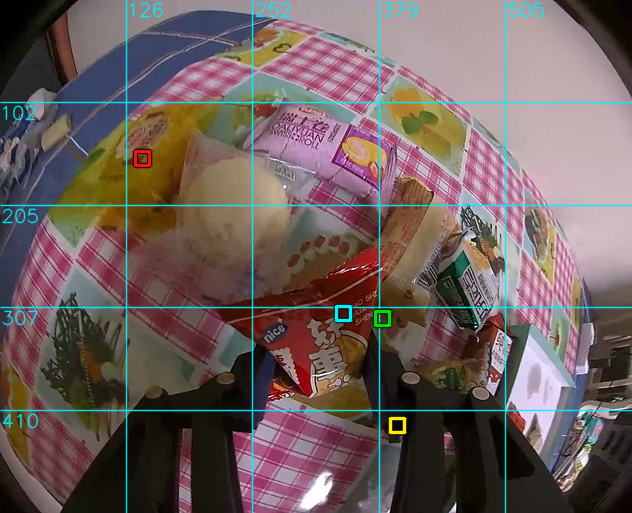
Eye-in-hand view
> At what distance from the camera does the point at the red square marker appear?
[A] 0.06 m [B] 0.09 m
[B]
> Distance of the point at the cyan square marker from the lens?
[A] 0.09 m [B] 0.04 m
[A]
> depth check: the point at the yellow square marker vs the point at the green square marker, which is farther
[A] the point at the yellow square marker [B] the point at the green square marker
[B]
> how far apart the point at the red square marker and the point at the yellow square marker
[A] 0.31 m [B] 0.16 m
[B]
